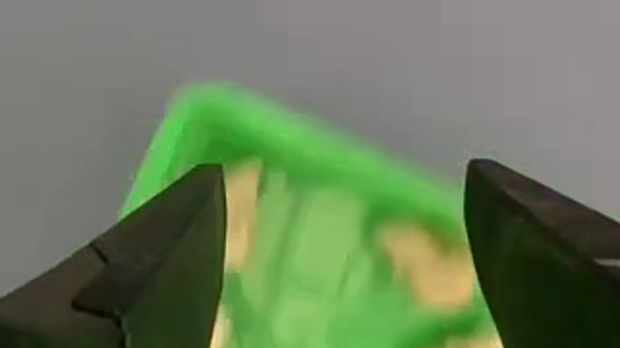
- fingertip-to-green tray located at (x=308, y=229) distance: 0.085 m
